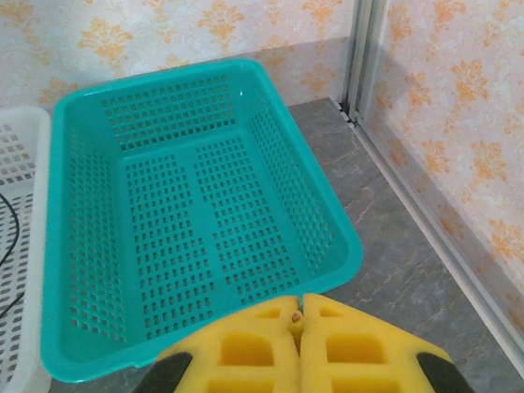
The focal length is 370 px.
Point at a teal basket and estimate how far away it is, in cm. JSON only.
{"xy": [187, 196], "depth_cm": 47.7}
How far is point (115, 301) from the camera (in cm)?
36.2
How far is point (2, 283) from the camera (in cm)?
39.6
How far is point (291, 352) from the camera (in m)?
0.064
